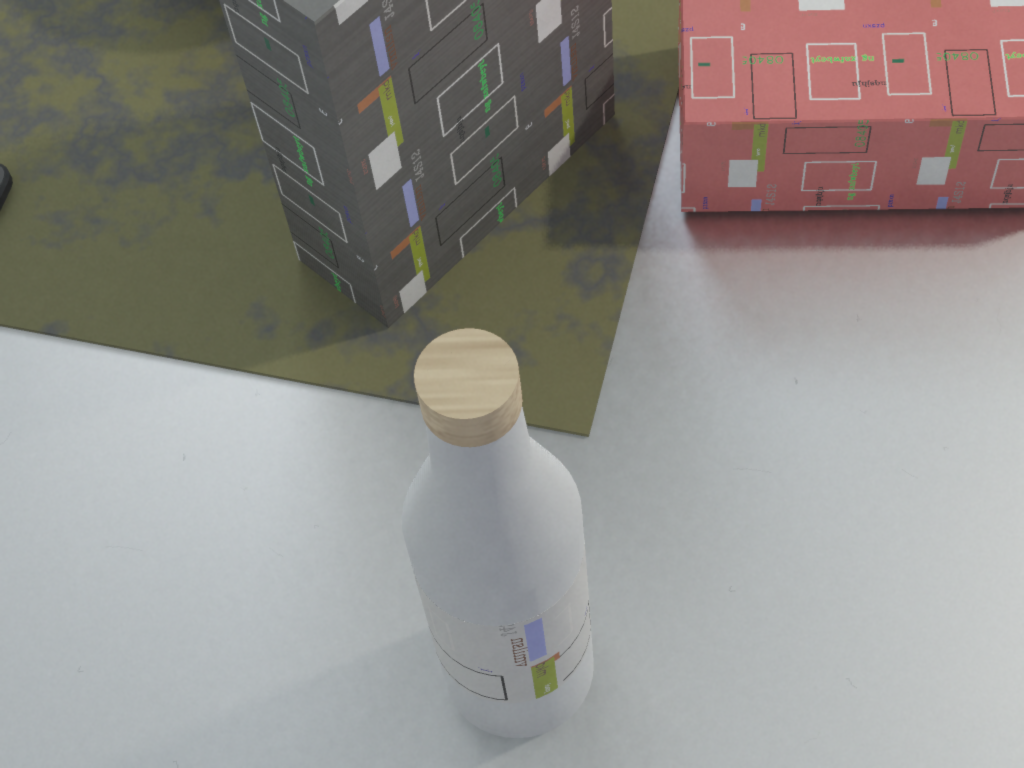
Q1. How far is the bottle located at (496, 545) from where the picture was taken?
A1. 55.3 centimetres

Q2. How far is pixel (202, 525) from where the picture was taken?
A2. 74.4 centimetres

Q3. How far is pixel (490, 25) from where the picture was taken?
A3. 70.1 centimetres

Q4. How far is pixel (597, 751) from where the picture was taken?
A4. 68.3 centimetres

